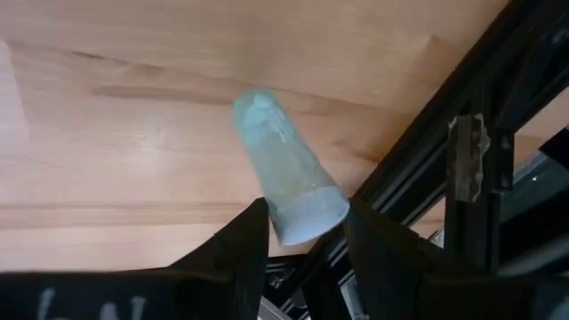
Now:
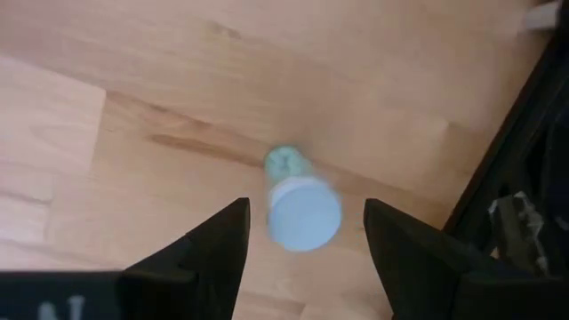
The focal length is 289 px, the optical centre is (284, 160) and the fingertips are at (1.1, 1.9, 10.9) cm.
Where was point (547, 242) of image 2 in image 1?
[486, 162]
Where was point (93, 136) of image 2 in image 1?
[16, 97]
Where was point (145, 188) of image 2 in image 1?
[103, 139]
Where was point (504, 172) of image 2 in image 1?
[471, 89]
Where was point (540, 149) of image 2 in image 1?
[513, 69]
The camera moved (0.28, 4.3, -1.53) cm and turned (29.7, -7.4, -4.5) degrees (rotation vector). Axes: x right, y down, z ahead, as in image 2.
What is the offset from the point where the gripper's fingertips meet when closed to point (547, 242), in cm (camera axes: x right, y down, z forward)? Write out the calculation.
Same point in image 1: (486, 162)
Lens distortion: small
With the camera's turn undone = (486, 162) rotated by (-29.7, 7.4, 4.5) degrees = (587, 364)
Disparity in y = 364 − 242 = 122 px
Pixels from centre = 364 − 160 = 204 px
Depth = (focal length × move down − pixels from centre × move ahead) ÷ disparity = (289 × 4.3 − 204 × (-1.53)) ÷ 122 = (1242.7 − (-312.12)) ÷ 122 = 1554.82 ÷ 122 = 12.7 cm
Right of the camera = (x − centre x) × depth ÷ focal length = (547 − 284) × 12.7 ÷ 289 = 11.6 cm
Down from the camera = (y − centre y) × depth ÷ focal length = (242 − 160) × 12.7 ÷ 289 = 3.6 cm
From the fingertips = (right, down, depth) − fingertips = (11.6, 3.6, 12.7) − (1.1, 1.9, 10.9) = (10.5, 1.7, 1.8) cm
Between the fingers? no
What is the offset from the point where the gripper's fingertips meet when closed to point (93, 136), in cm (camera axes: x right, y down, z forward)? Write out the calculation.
Same point in image 1: (16, 97)
Lens distortion: small
With the camera's turn undone = (16, 97) rotated by (-29.7, 7.4, 4.5) degrees = (76, 231)
Disparity in y = 231 − 136 = 95 px
Pixels from centre = 231 − 160 = 71 px
Depth = (focal length × move down − pixels from centre × move ahead) ÷ disparity = (289 × 4.3 − 71 × (-1.53)) ÷ 95 = (1242.7 − (-108.63)) ÷ 95 = 1351.33 ÷ 95 = 14.2 cm
Right of the camera = (x − centre x) × depth ÷ focal length = (93 − 284) × 14.2 ÷ 289 = -9.4 cm
Down from the camera = (y − centre y) × depth ÷ focal length = (136 − 160) × 14.2 ÷ 289 = -1.2 cm
From the fingertips = (right, down, depth) − fingertips = (-9.4, -1.2, 14.2) − (1.1, 1.9, 10.9) = (-10.5, -3.1, 3.3) cm
Between the fingers? no
